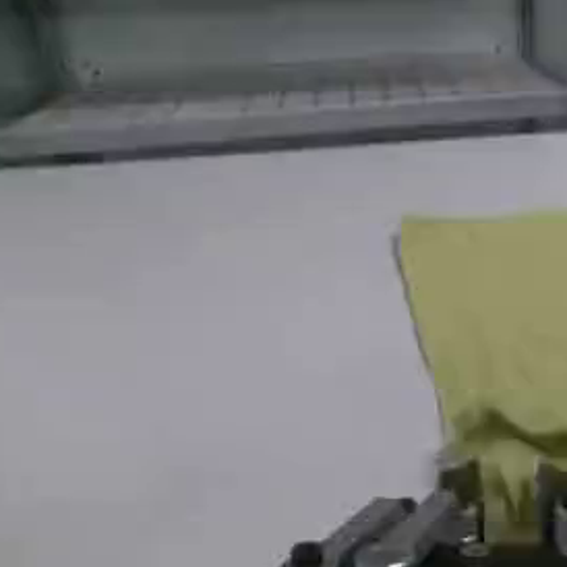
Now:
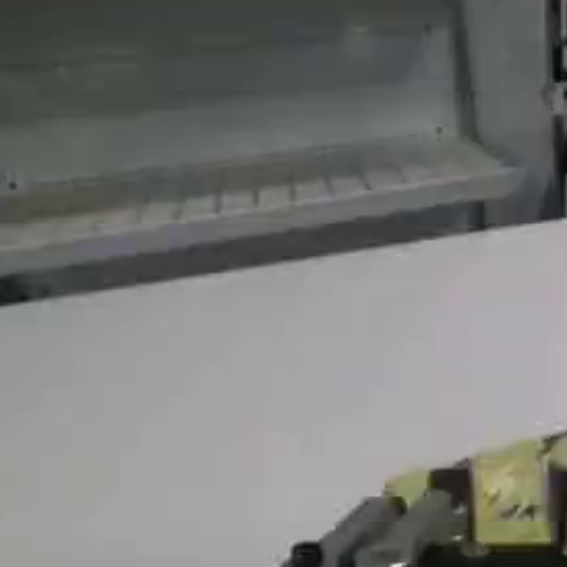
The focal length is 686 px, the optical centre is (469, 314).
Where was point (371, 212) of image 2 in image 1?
[424, 120]
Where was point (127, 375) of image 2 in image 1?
[199, 220]
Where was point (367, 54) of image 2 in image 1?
out of view
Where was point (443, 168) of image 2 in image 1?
[497, 85]
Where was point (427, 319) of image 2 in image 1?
[456, 198]
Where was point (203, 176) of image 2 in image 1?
[270, 77]
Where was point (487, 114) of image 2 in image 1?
[545, 35]
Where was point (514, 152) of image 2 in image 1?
out of view
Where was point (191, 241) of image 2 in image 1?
[255, 134]
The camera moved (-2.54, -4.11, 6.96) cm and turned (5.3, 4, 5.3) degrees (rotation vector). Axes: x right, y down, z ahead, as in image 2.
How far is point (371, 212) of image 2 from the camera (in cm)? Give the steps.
Same point in image 1: (424, 120)
Lens distortion: small
With the camera's turn undone = (424, 120) rotated by (-5.3, -4, -5.3) degrees = (362, 193)
Disparity in y = 193 - 212 = -19 px
Pixels from centre = 193 - 314 = -121 px
Depth = (focal length * move down - pixels from centre * move ahead) / disparity = (686 * (-4.11) - (-121) * 6.96) / (-19) = (-2819.46 - (-842.16)) / (-19) = -1977.3 / (-19) = 104.1 cm
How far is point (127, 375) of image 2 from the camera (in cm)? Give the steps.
Same point in image 1: (199, 220)
Lens distortion: small
With the camera's turn undone = (199, 220) rotated by (-5.3, -4, -5.3) degrees = (139, 310)
Disparity in y = 310 - 375 = -65 px
Pixels from centre = 310 - 314 = -4 px
Depth = (focal length * move down - pixels from centre * move ahead) / disparity = (686 * (-4.11) - (-4) * 6.96) / (-65) = (-2819.46 - (-27.84)) / (-65) = -2791.62 / (-65) = 42.9 cm
